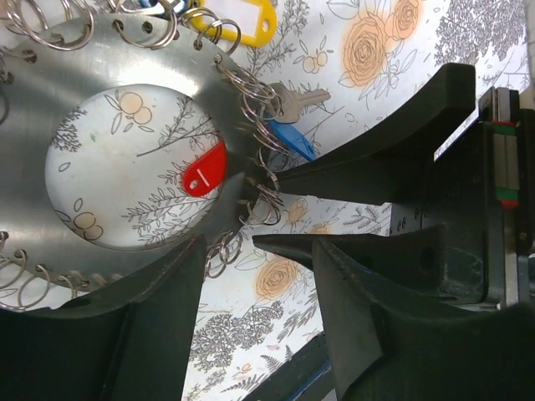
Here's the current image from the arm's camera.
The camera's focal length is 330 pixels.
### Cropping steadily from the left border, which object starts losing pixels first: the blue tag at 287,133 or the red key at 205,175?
The red key.

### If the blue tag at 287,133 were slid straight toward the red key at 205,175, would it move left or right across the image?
Left.

